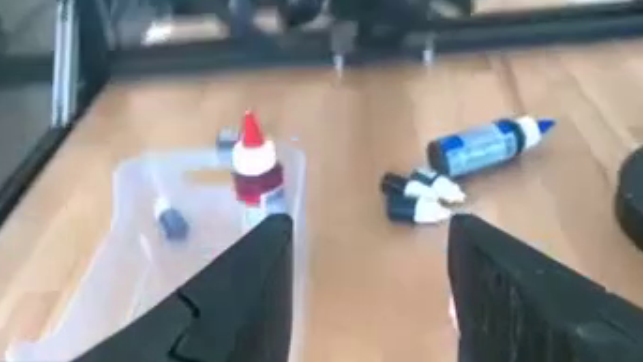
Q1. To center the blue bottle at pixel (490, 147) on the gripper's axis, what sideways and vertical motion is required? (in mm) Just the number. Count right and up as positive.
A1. 133, -121

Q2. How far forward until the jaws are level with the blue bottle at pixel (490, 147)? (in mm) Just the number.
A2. 383

